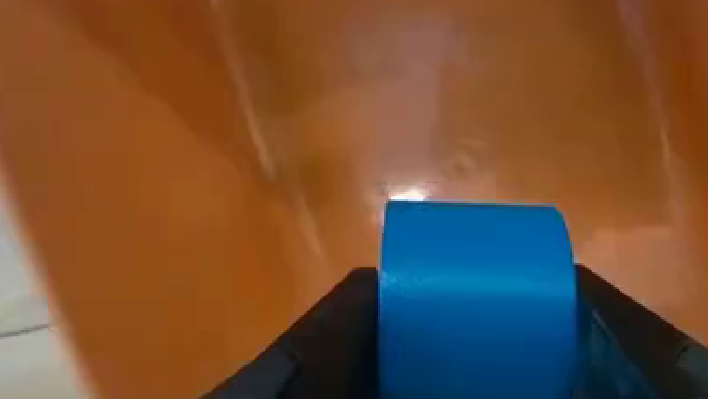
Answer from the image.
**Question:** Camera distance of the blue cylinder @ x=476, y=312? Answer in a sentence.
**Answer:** The z-distance from the camera to the blue cylinder @ x=476, y=312 is 86 millimeters.

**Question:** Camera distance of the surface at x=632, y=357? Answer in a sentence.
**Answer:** The z-distance from the camera to the surface at x=632, y=357 is 69 millimeters.

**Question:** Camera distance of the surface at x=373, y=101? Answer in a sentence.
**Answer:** The z-distance from the camera to the surface at x=373, y=101 is 173 millimeters.

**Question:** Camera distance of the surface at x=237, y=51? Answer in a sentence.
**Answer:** The z-distance from the camera to the surface at x=237, y=51 is 177 millimeters.

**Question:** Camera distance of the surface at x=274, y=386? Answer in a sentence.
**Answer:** The z-distance from the camera to the surface at x=274, y=386 is 65 millimeters.

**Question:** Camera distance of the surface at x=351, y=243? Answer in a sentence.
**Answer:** The z-distance from the camera to the surface at x=351, y=243 is 188 millimeters.

